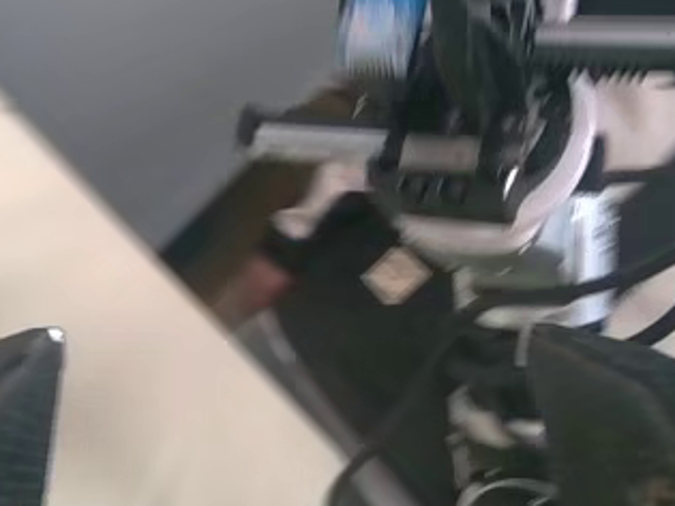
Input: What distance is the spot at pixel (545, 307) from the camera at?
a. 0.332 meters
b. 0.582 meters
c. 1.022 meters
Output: a
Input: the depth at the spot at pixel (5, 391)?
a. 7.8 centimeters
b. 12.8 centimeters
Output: a
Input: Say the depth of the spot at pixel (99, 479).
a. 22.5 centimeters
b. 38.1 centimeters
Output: b
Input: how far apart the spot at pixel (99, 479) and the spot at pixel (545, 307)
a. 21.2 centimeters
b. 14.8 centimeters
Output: a
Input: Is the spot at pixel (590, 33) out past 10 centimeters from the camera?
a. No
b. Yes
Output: b
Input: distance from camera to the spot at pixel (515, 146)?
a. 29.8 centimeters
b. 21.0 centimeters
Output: b
